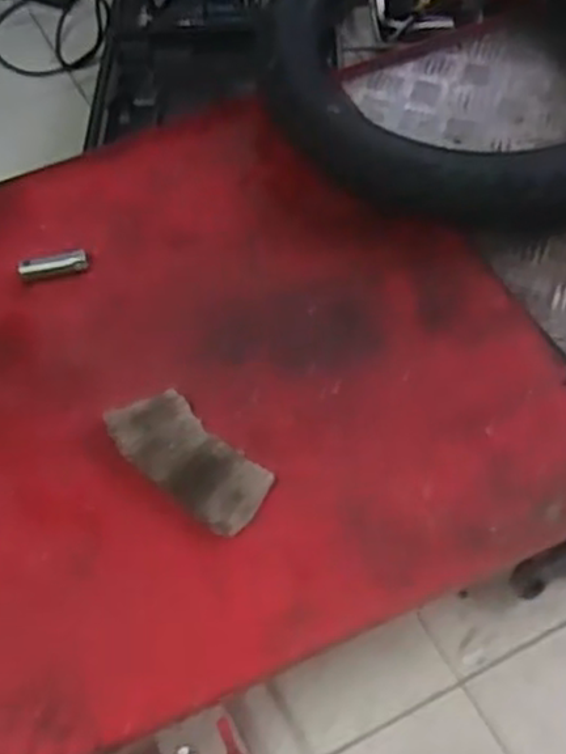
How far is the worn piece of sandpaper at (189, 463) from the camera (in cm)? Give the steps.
Endpoints: (114, 408), (249, 523)
True size: about 15.2 cm
Size in the image = sqrt((249 - 114)^2 + (523 - 408)^2) = 177 px
Focal length: about 920 px
Depth = focal length * true size / size in the image = 920 * 15.2 / 177 = 79.0 cm
